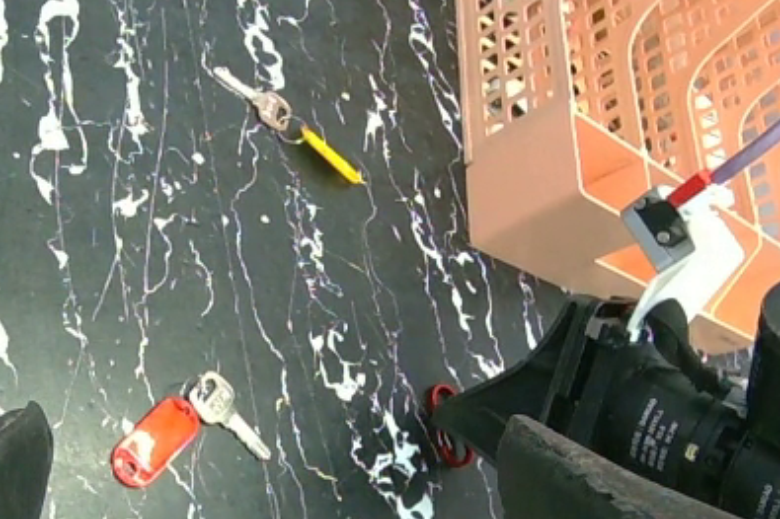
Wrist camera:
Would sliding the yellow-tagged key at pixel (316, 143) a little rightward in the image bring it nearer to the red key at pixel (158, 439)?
No

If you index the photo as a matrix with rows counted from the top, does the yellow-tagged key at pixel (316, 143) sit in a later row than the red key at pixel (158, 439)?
No

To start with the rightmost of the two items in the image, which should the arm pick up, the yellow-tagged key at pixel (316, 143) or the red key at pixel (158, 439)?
The yellow-tagged key

